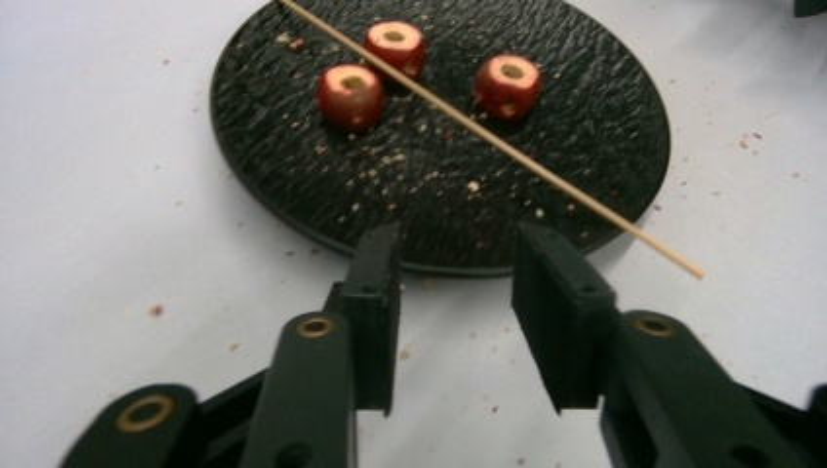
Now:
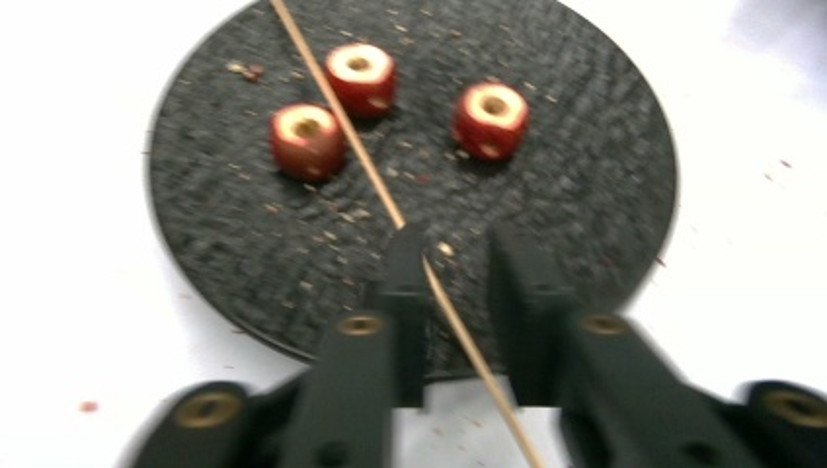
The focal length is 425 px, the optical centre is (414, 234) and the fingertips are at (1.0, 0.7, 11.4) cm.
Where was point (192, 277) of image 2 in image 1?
[255, 194]
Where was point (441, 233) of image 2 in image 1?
[467, 174]
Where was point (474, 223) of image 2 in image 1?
[496, 168]
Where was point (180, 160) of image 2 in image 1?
[239, 107]
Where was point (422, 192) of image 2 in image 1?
[449, 143]
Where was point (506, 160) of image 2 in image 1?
[520, 122]
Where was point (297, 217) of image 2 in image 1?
[342, 158]
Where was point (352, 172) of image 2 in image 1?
[387, 126]
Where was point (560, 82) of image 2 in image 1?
[562, 62]
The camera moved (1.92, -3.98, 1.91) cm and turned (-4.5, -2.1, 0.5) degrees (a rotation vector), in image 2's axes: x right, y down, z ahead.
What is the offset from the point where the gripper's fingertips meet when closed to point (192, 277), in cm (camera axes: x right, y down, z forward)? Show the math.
In image 1: (255, 194)
Lens distortion: small
Corrected for the turn = (255, 194) rotated by (4.5, 2.1, -0.5) degrees = (271, 162)
Parallax in y = 162 - 277 = -115 px
Pixels from centre = 162 - 234 = -72 px
Depth = (focal length * move down - pixels from centre * move ahead) / parallax = (425 * (-3.98) - (-72) * 1.91) / (-115) = (-1691.5 - (-137.52)) / (-115) = -1553.98 / (-115) = 13.5 cm
Right of the camera = (x - centre x) * depth / focal length = (192 - 414) * 13.5 / 425 = -7.1 cm
Down from the camera = (y - centre y) * depth / focal length = (277 - 234) * 13.5 / 425 = 1.4 cm
From the fingertips = (right, down, depth) - fingertips = (-7.1, 1.4, 13.5) - (1.0, 0.7, 11.4) = (-8.1, 0.7, 2.1) cm
Between the fingers? no
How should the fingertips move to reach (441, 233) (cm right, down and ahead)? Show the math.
In image 1: (467, 174)
Lens distortion: small
Corrected for the turn = (467, 174) rotated by (4.5, 2.1, -0.5) degrees = (483, 139)
Parallax in y = 139 - 233 = -94 px
Pixels from centre = 139 - 234 = -95 px
Depth = (focal length * move down - pixels from centre * move ahead) / parallax = (425 * (-3.98) - (-95) * 1.91) / (-94) = (-1691.5 - (-181.45)) / (-94) = -1510.05 / (-94) = 16.1 cm
Right of the camera = (x - centre x) * depth / focal length = (441 - 414) * 16.1 / 425 = 1.0 cm
Down from the camera = (y - centre y) * depth / focal length = (233 - 234) * 16.1 / 425 = 0.0 cm
From the fingertips = (right, down, depth) - fingertips = (1.0, 0.0, 16.1) - (1.0, 0.7, 11.4) = (0.0, -0.7, 4.7) cm
Between the fingers? no
